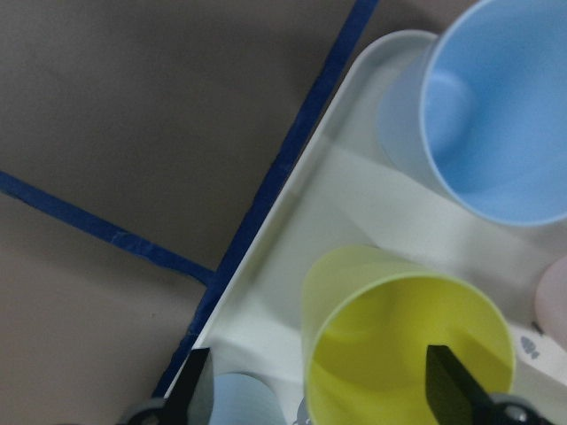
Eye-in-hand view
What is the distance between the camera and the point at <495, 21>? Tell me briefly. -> Looking through the camera, the point at <495, 21> is about 15 cm away.
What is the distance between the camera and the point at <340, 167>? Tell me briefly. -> Looking through the camera, the point at <340, 167> is about 21 cm away.
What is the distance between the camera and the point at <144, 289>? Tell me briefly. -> Looking through the camera, the point at <144, 289> is about 22 cm away.
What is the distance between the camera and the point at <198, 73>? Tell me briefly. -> Looking through the camera, the point at <198, 73> is about 20 cm away.
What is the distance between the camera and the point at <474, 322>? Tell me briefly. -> Looking through the camera, the point at <474, 322> is about 17 cm away.
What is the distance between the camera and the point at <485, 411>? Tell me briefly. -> Looking through the camera, the point at <485, 411> is about 11 cm away.
